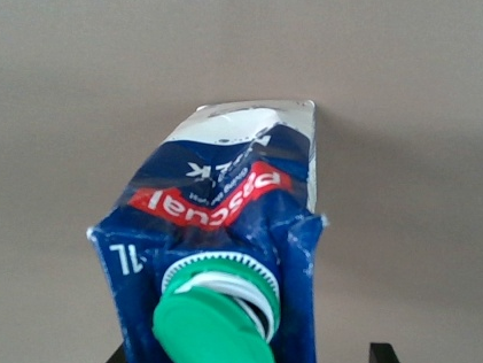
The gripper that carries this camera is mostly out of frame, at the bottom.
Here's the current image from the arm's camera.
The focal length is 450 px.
Check the wrist cam and decide if the hand goes up or down to aim at the milk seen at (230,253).

Up

Exercise: find the lateral displacement from the fingertips to the milk. Measure in centimeters.

Left: 0.4 centimeters

